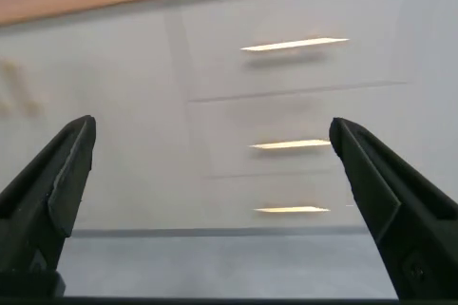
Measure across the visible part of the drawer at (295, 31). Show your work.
Real size: about 36.9 cm
Edges: (187, 41), (411, 21)
Apparent size = sqrt((411 - 187)^2 + (41 - 21)^2) = 225 px
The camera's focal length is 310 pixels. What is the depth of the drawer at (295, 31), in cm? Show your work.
Distance = focal length * real size / apparent size = 310 * 36.9 / 225 = 50.8 cm
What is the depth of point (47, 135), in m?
0.748
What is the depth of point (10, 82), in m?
0.659
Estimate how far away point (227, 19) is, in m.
0.524
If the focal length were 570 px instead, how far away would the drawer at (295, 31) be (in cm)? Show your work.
Distance = focal length * real size / apparent size = 570 * 36.9 / 225 = 93.5 cm
